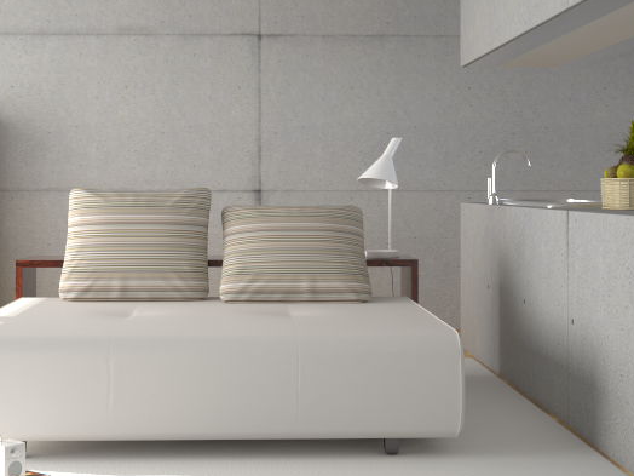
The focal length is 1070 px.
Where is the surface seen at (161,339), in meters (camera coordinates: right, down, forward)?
(-0.64, 0.42, 4.41)

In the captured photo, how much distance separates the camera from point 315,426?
4437mm

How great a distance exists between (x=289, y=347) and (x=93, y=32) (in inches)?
181

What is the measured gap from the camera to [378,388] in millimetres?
4447

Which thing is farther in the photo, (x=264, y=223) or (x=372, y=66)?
(x=372, y=66)

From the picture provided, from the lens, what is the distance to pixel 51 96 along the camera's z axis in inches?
323

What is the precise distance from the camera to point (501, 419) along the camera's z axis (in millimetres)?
5256

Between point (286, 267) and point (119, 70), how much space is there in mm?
3308

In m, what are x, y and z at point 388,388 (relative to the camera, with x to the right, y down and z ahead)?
(0.29, 0.61, 4.45)

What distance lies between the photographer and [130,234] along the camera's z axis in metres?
5.71

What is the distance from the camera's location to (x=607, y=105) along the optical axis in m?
8.51

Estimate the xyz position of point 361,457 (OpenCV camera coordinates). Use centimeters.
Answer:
(18, 91, 451)

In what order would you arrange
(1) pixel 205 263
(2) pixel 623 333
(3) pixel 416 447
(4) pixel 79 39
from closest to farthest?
(2) pixel 623 333, (3) pixel 416 447, (1) pixel 205 263, (4) pixel 79 39

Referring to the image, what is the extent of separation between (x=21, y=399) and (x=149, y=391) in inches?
20.5

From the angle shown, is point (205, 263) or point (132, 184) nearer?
point (205, 263)

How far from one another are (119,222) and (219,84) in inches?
110

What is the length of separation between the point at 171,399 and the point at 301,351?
567 mm

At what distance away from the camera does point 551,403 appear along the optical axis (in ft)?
17.7

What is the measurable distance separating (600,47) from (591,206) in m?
1.20

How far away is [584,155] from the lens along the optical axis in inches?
335

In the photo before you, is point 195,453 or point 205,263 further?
point 205,263

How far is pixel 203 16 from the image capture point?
8266 millimetres

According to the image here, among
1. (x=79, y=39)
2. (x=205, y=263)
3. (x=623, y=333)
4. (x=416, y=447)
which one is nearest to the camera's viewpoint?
(x=623, y=333)
